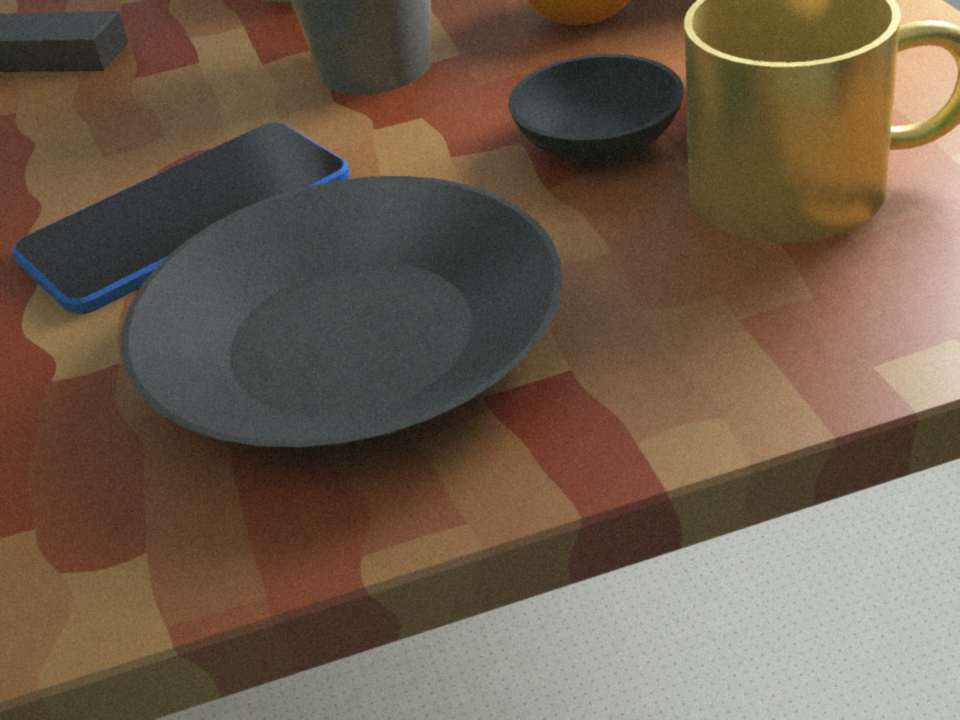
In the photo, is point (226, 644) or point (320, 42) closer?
point (226, 644)

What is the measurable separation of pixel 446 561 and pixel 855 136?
0.24 meters

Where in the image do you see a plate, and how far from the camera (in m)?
[341, 311], 0.545 m

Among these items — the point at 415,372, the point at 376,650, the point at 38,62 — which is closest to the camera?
the point at 415,372

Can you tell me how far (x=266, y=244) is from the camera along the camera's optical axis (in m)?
0.57

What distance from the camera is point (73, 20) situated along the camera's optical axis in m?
0.77

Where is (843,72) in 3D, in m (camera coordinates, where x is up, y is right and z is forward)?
(0.109, 0.137, 0.503)

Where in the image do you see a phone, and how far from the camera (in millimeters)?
(167,214), 613 millimeters

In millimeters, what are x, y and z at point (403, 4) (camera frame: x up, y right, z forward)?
(178, -38, 669)

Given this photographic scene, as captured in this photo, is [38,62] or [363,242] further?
[38,62]

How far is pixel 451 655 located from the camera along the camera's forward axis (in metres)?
1.28

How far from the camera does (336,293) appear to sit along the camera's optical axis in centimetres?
55.5

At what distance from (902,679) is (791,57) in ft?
2.57

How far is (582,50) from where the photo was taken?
0.71 m

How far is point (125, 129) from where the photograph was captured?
0.70 metres

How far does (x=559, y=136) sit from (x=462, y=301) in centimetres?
10.1

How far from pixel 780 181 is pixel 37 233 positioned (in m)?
0.34

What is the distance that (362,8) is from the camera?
2.167 ft

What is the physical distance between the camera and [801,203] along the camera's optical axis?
1.765ft
